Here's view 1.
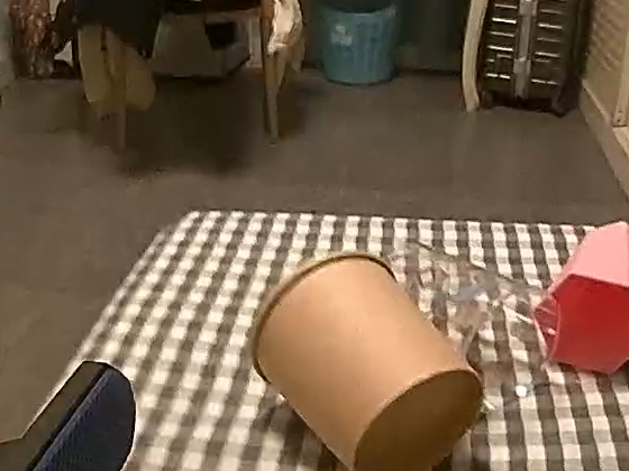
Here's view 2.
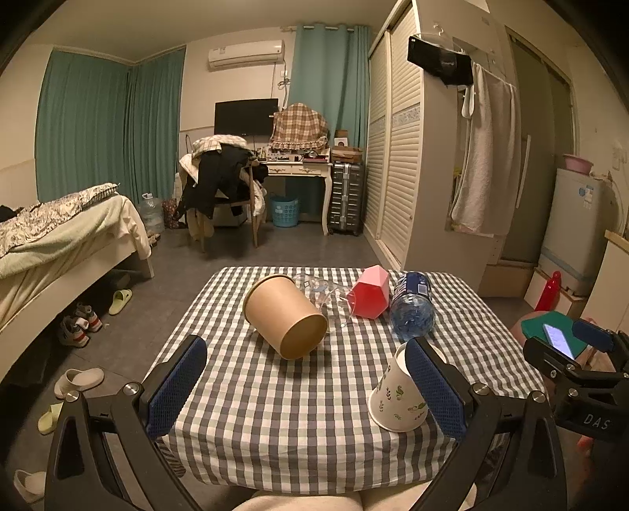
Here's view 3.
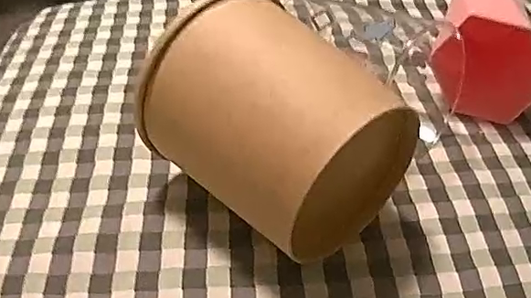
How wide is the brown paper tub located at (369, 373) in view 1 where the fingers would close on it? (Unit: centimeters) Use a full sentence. The brown paper tub located at (369, 373) in view 1 is approximately 7.7 centimetres in width.
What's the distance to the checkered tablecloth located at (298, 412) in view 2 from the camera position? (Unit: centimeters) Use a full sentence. The distance between the lens and the checkered tablecloth located at (298, 412) in view 2 is 22.9 centimetres.
